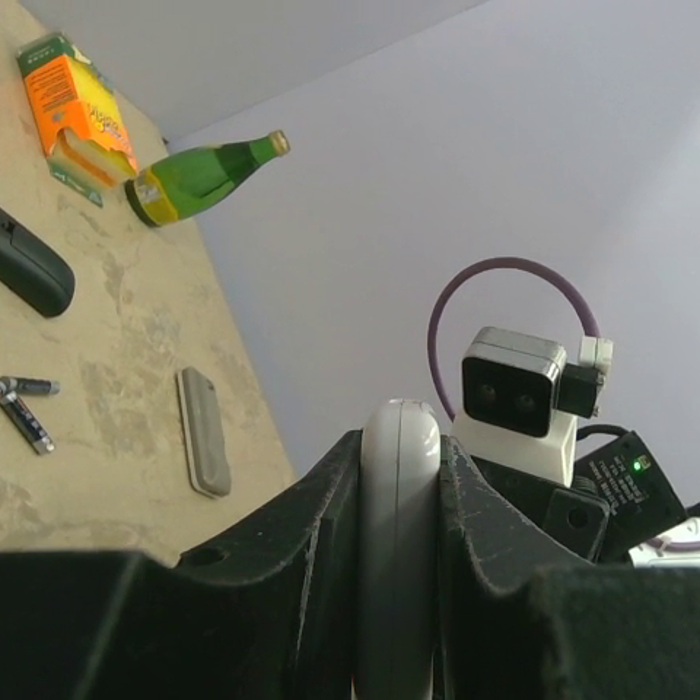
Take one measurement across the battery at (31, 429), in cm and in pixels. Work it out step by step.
Physical size ~ 4.2 cm
Edges: (6, 395), (49, 452)
Size in the image = sqrt((49 - 6)**2 + (452 - 395)**2) = 71 px
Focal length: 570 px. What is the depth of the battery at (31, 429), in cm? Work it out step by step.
Depth = focal length * physical size / size in the image = 570 * 4.2 / 71 = 33.7 cm
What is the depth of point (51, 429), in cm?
36.8
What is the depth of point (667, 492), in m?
0.295
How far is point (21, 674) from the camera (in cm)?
2.9
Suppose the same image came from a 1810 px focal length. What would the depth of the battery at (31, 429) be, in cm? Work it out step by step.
Depth = focal length * physical size / size in the image = 1810 * 4.2 / 71 = 107.1 cm
